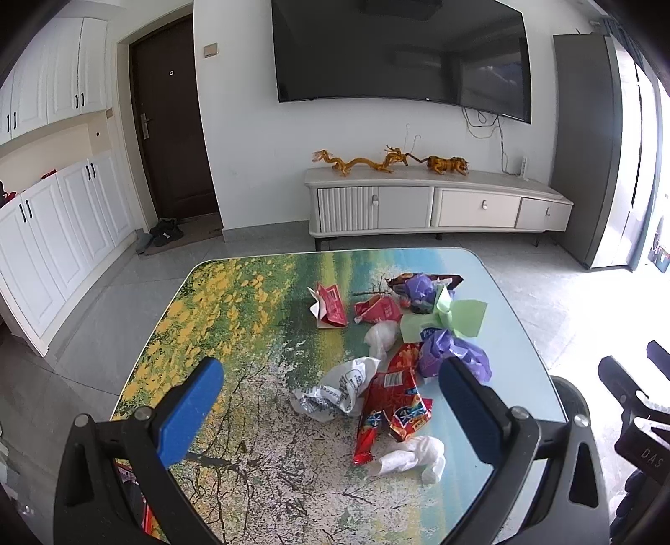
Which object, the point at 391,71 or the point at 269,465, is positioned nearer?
the point at 269,465

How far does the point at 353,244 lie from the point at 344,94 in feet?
2.75

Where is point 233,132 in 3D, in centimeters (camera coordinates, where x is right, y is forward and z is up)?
(-56.3, 122.1, 86.0)

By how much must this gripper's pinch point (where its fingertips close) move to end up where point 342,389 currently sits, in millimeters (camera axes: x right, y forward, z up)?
(11, 98, -66)

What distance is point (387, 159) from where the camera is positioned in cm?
125.6

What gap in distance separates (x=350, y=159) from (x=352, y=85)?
431 mm

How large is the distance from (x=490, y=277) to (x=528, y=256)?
4.393 feet

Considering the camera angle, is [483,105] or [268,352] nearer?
[268,352]

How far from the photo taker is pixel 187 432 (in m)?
0.07

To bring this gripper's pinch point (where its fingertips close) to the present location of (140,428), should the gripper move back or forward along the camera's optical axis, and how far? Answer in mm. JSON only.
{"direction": "back", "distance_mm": 78}

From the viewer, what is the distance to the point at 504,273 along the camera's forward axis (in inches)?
44.90

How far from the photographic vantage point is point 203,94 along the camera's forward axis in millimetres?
1065

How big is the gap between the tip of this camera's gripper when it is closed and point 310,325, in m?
0.21

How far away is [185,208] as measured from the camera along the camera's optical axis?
2.09 metres

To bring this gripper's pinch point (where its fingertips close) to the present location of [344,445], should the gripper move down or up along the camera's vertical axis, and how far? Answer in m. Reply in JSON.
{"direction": "down", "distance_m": 0.119}

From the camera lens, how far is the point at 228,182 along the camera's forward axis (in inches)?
55.53

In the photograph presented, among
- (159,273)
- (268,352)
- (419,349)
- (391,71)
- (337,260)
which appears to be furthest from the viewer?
(159,273)

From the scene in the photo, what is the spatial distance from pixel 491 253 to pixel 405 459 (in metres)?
1.47

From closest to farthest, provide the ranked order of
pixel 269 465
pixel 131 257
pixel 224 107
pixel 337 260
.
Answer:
pixel 269 465
pixel 337 260
pixel 224 107
pixel 131 257

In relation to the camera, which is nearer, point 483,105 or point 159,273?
point 483,105

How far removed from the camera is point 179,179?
1.92m

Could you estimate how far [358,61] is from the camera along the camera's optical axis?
950 millimetres

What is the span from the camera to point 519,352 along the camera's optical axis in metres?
0.24

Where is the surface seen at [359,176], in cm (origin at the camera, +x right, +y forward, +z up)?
(13.8, 117.5, 51.7)

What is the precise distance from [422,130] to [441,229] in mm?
587

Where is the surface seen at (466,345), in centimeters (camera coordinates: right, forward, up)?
(14.6, 24.6, -6.8)

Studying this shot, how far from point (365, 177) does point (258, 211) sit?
2.367 ft
